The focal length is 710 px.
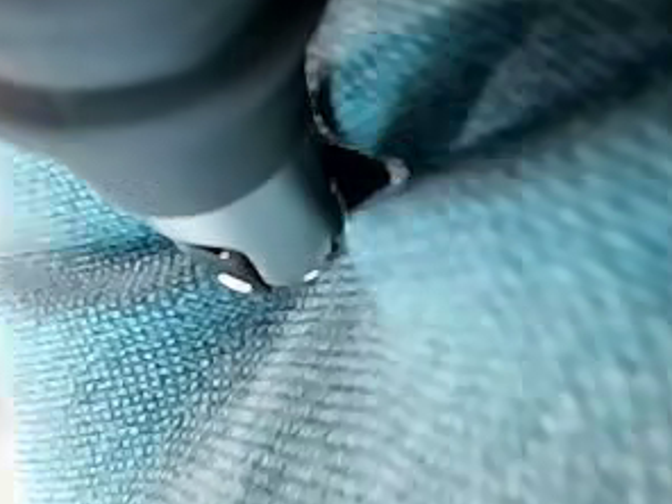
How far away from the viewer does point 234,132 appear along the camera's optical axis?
87 mm

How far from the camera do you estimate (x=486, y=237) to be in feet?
0.276

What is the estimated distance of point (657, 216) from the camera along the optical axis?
0.238 ft

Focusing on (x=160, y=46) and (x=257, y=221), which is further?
(x=257, y=221)

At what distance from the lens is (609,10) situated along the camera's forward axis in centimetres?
7.9

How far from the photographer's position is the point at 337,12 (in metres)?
0.109

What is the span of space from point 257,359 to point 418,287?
34 millimetres

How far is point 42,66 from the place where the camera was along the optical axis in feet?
0.225

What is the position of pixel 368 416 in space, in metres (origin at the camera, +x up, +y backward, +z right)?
(-0.022, -0.101, 0.005)

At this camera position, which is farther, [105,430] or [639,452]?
[105,430]

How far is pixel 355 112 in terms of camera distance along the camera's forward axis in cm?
10.6

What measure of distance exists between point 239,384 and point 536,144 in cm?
6.2

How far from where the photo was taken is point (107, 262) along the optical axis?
0.125 m

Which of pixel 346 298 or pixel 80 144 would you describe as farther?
pixel 346 298

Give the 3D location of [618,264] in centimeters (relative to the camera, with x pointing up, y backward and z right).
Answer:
(-0.1, -7.4, 2.9)

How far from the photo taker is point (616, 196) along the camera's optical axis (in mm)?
75

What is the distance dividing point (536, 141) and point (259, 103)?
1.29 inches

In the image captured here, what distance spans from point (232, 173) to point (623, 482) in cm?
5.8

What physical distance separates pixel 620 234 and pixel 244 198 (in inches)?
2.02

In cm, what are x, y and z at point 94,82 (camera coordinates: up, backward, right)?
(1.7, -7.1, -2.4)

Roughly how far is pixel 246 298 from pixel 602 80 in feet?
0.223
